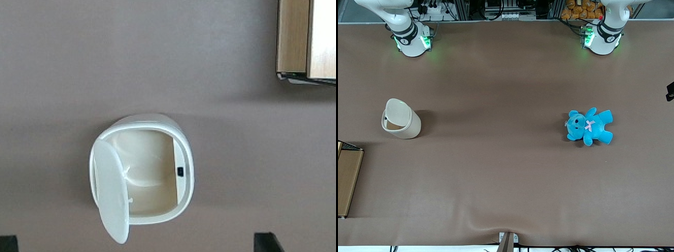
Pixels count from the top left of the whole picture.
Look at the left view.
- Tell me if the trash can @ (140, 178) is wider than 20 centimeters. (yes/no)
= no
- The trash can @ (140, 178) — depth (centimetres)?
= 64.3
